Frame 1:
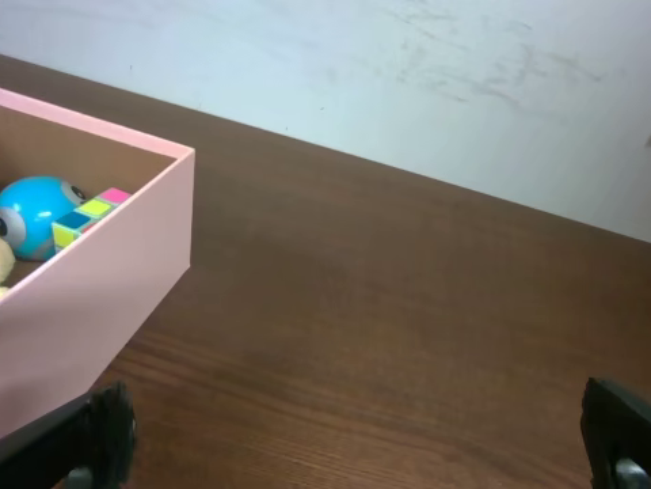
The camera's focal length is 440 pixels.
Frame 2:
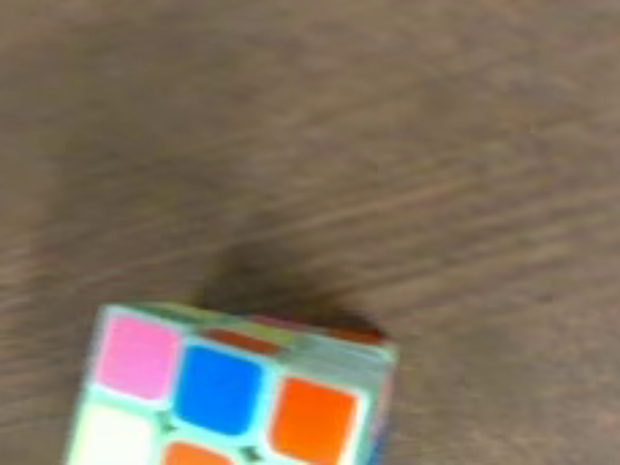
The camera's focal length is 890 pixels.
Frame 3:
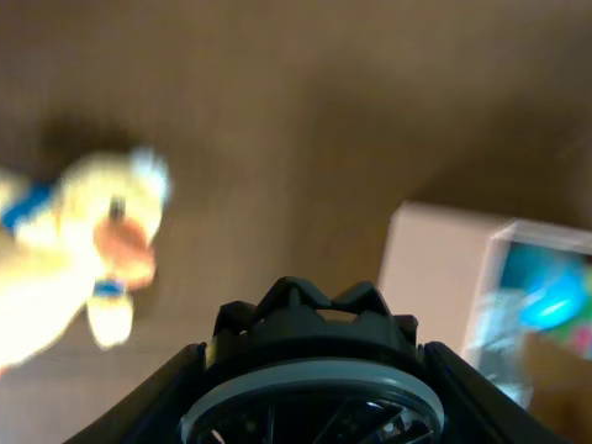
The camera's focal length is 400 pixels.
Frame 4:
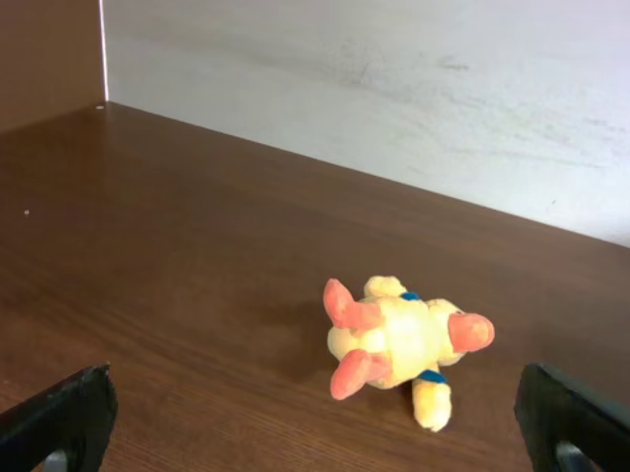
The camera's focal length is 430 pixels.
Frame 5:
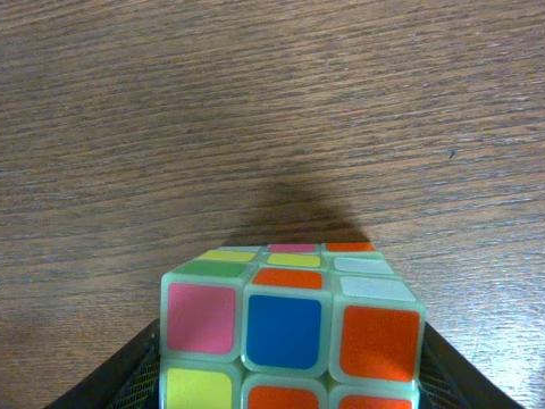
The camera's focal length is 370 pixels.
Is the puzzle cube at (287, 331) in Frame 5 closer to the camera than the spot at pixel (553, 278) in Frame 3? Yes
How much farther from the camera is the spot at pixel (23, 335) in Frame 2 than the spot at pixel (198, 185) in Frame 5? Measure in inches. 4.2 inches
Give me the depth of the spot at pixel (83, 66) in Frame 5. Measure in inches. 5.4 inches
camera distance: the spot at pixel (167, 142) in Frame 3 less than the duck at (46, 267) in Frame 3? No
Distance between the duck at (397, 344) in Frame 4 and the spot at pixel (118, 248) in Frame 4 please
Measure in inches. 10.6 inches
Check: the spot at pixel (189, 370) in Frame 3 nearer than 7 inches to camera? Yes
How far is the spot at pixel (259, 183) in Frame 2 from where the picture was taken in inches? 9.0 inches
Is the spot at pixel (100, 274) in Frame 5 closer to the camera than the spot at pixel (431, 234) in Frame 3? Yes
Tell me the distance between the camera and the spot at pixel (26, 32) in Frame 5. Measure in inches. 5.5 inches
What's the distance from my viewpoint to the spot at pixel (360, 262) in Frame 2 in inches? 8.7 inches
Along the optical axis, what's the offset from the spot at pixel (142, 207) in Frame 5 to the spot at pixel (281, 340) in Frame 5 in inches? -2.4 inches
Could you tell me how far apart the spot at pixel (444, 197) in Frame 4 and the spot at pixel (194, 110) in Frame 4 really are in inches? 16.0 inches
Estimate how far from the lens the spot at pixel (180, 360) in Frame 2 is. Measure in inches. 6.8 inches
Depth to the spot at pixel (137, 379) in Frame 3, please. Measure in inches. 10.0 inches
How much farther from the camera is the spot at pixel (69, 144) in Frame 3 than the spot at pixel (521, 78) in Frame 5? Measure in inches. 4.6 inches
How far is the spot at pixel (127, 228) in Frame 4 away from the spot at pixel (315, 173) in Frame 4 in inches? 10.7 inches
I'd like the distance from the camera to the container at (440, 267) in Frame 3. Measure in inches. 8.1 inches
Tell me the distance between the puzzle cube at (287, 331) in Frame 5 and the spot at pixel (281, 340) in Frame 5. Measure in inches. 0.1 inches
